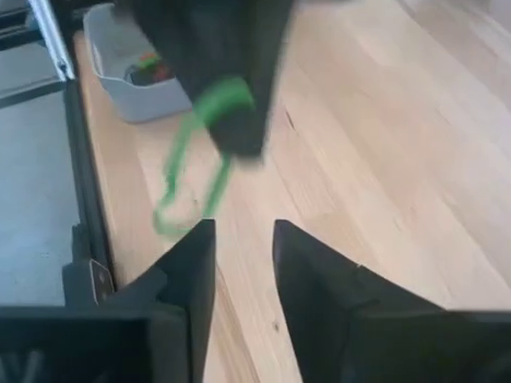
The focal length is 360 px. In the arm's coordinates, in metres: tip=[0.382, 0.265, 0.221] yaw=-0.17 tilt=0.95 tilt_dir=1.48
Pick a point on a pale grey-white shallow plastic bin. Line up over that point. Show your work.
Pale grey-white shallow plastic bin: pixel (118, 44)
Spot straight below the gripper: (254, 356)
Gap right in the picture: about -0.151 m
Gap up in the picture: about 0.372 m
Picture right, in the arm's axes = (cos(yaw), sin(yaw)) = (cos(-0.17), sin(-0.17)) = (0.986, -0.169)
Picture up, in the arm's axes = (-sin(yaw), cos(yaw)) = (0.169, 0.986)
Move = gap right * picture right + gap up * picture up = -0.151 * (0.986, -0.169) + 0.372 * (0.169, 0.986) = (-0.086, 0.392) m
New position = tip + move = (0.382, 0.265) + (-0.086, 0.392) = (0.296, 0.657) m
Length of the move = sqrt((-0.086)^2 + 0.392^2) = 0.401 m
Already lined up (within 0.02 m)? 0.401 >= 0.02, so no
